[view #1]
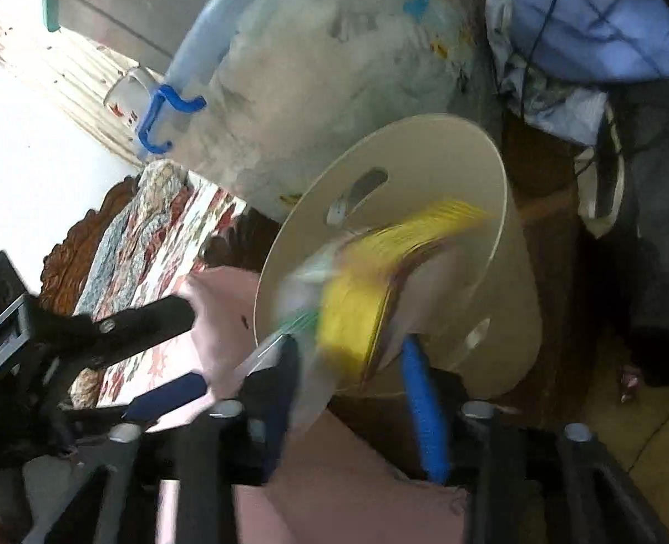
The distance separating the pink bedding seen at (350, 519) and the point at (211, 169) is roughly 47.5 cm.
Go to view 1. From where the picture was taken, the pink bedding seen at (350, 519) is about 15.7 cm away.
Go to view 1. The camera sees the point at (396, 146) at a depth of 27.1 cm.
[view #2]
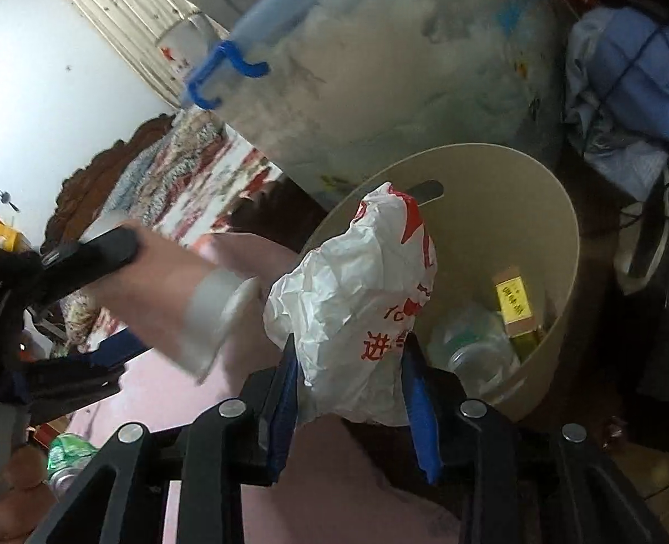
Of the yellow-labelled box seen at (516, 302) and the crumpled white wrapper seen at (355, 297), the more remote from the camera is the yellow-labelled box.
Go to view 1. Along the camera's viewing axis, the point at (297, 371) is 10.8 cm out.
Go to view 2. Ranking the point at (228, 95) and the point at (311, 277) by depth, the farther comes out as the point at (228, 95).
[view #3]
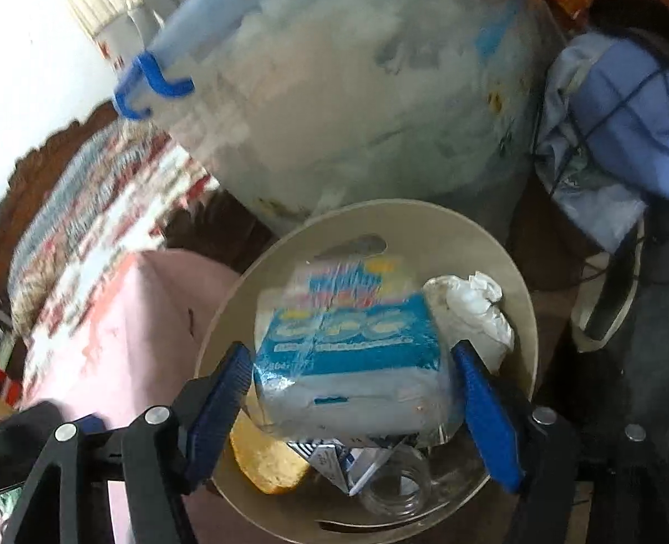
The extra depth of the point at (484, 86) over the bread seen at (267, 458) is 5.6 cm.
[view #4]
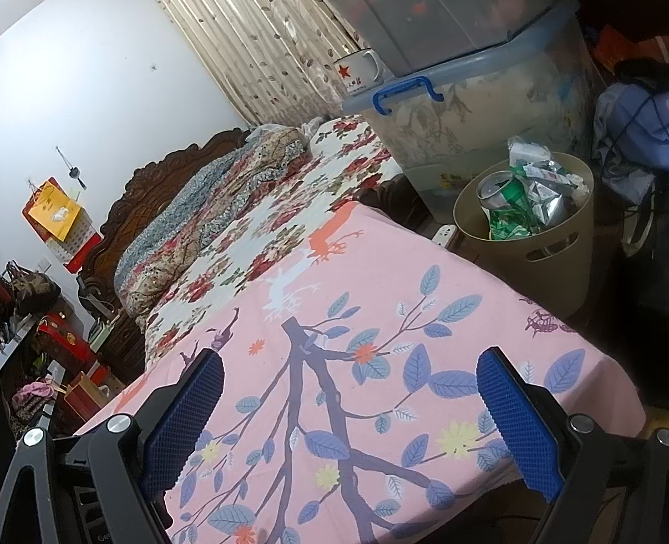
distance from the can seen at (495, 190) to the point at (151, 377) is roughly 76.6 cm
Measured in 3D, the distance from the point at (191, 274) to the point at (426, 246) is 128.1 cm.
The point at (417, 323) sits 34.7 cm from the camera.
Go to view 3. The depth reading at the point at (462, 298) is 15.9 cm.
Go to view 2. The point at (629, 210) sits 31.4 cm from the camera.
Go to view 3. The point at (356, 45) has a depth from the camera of 15.7 cm.
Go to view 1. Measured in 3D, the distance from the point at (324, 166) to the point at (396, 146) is 12.6 cm.
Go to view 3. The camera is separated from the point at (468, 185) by 27.2 cm.
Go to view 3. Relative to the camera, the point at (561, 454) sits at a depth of 5.7 cm.
